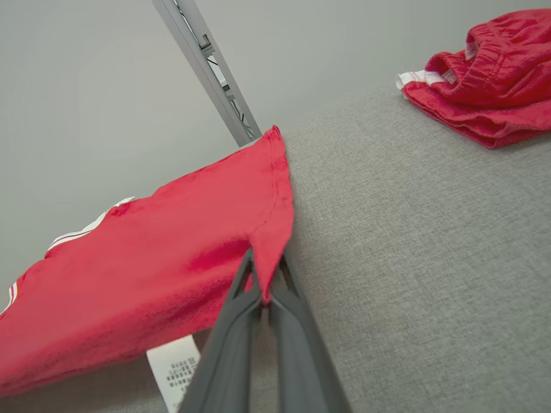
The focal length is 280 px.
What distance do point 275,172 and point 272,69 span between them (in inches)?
18.23

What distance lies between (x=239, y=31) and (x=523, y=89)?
557mm

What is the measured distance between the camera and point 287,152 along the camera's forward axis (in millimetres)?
321

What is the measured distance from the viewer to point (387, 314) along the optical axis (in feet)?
0.471

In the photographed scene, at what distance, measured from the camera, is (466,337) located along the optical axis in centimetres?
12.4

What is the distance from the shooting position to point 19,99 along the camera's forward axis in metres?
0.617

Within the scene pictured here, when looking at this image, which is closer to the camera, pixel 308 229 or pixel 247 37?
pixel 308 229

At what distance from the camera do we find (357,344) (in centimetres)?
13.8

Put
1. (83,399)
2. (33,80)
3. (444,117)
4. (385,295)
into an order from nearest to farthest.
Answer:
1. (385,295)
2. (83,399)
3. (444,117)
4. (33,80)

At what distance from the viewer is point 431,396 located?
114mm

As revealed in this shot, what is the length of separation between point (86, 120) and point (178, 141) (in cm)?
21.6

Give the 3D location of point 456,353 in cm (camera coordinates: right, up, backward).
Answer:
(8.0, -6.5, -12.1)

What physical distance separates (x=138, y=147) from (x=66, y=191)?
0.850ft

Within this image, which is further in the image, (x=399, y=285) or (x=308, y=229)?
(x=308, y=229)

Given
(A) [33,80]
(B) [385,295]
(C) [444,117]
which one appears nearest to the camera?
(B) [385,295]

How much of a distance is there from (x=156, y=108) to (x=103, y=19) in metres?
0.187

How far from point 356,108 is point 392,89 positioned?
0.155 ft

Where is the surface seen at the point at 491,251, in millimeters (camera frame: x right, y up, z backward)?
(111, -23, -147)

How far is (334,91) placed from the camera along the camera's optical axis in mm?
686

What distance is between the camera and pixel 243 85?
670 mm

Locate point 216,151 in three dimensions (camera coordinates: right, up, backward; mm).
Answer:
(-155, 141, -738)

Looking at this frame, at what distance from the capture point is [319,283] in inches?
6.74

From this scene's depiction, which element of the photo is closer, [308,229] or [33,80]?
[308,229]
